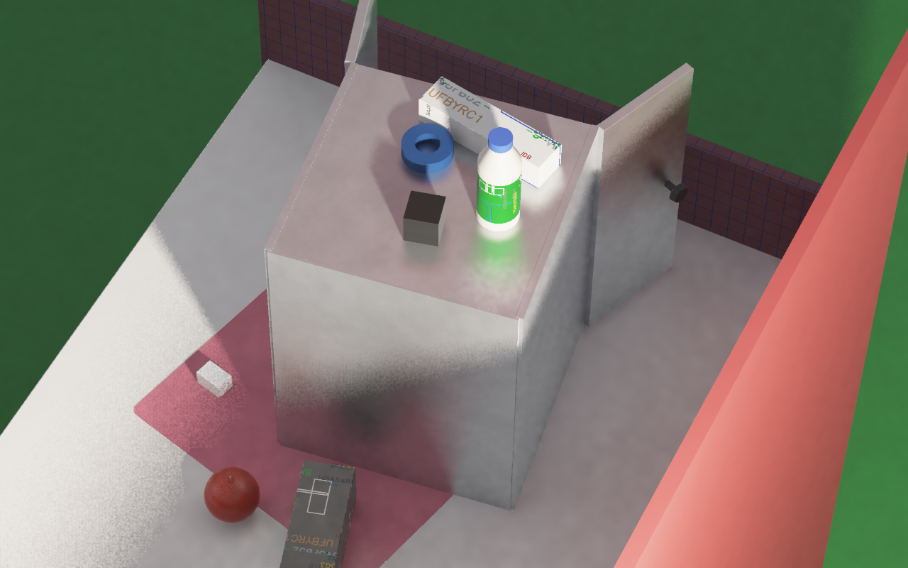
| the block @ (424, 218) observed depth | 12.0 feet |
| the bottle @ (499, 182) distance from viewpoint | 11.9 feet |
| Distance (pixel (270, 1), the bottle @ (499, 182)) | 2.7 feet |
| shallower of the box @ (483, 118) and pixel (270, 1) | the box @ (483, 118) |
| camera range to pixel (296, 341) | 12.5 feet |
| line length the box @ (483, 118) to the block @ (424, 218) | 0.6 feet |
